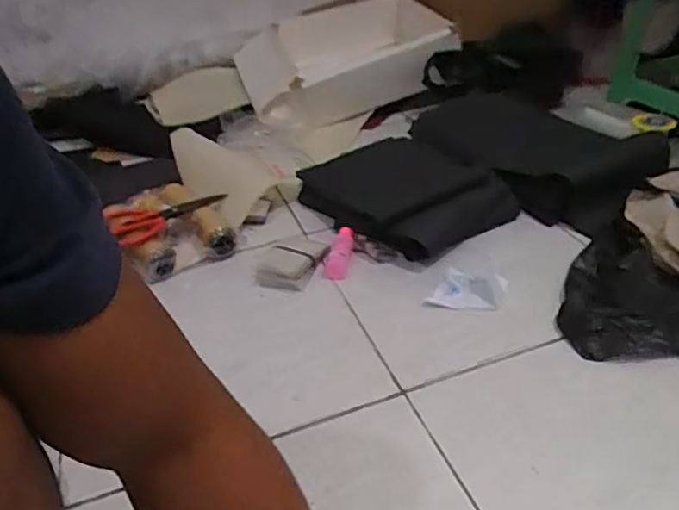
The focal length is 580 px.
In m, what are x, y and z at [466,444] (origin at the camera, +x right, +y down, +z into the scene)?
(0.140, 0.208, 0.637)

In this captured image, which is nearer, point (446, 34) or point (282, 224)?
point (282, 224)

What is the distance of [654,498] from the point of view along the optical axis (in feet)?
1.857

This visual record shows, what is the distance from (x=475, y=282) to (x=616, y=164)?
0.388m

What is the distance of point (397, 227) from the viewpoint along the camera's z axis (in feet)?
3.241

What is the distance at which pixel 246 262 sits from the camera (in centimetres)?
95.0

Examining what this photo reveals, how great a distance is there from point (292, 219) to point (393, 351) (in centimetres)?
37.2

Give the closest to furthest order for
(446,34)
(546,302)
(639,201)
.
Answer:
(546,302)
(639,201)
(446,34)

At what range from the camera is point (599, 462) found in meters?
0.606

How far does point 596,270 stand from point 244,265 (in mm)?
536

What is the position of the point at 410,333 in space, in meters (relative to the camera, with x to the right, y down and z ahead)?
(0.096, 0.106, 0.779)

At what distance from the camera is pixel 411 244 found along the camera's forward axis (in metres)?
0.906

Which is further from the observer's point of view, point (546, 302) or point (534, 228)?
point (534, 228)

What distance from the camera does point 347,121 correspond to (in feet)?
4.511

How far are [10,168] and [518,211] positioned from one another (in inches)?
34.41

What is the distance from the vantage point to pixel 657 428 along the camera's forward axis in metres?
0.636

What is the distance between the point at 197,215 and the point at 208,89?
47.3cm

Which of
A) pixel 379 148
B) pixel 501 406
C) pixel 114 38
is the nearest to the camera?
pixel 501 406

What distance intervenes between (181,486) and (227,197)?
76.1cm

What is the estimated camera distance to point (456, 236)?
3.242 feet

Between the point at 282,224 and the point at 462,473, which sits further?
the point at 282,224

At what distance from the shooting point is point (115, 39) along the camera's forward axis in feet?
4.790

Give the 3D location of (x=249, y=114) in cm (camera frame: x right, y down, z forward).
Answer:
(-19.8, -30.9, 127.0)
